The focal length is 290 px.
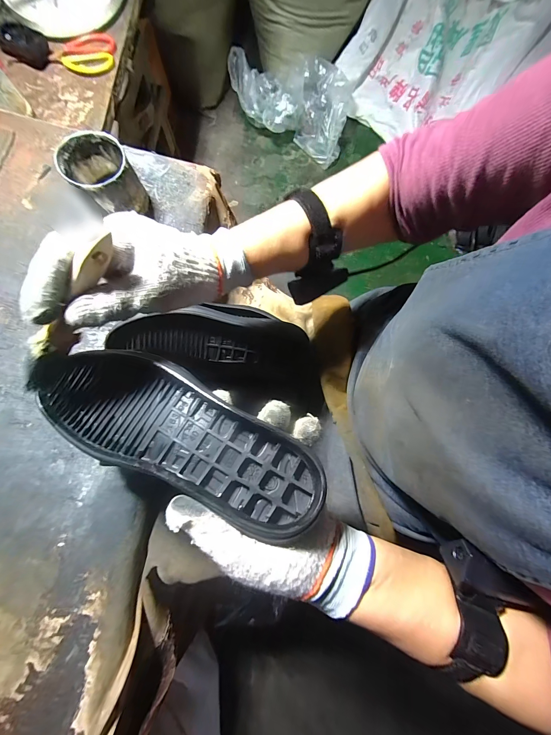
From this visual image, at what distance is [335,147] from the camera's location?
1.10m

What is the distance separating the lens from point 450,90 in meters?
1.06

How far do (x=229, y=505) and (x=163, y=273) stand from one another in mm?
185

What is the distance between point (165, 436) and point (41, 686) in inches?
15.61

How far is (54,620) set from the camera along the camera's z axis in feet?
1.20

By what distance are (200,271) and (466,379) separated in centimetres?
22.4

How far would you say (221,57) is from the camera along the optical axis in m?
1.11

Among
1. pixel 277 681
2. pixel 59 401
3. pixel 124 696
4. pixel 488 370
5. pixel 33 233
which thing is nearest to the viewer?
pixel 488 370

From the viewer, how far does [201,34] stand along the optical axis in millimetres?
1043

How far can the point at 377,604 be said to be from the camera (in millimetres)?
230

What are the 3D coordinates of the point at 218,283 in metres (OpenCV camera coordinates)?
(-0.052, -0.076, 0.265)

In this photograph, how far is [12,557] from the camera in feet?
1.26

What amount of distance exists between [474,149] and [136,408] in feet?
1.11

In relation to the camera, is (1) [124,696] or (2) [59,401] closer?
(2) [59,401]

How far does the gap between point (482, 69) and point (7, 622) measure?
68.60 inches

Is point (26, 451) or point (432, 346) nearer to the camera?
point (432, 346)

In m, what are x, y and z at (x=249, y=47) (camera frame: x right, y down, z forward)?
(-0.099, -1.230, 1.121)

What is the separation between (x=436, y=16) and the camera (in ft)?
3.33

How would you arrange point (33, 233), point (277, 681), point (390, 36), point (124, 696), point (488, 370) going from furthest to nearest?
point (390, 36) → point (277, 681) → point (33, 233) → point (124, 696) → point (488, 370)

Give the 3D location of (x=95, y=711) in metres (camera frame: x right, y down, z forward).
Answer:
(-0.216, 0.413, 0.349)

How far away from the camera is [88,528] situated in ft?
1.26

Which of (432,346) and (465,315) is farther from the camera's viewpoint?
(432,346)

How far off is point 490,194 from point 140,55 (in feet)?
3.49
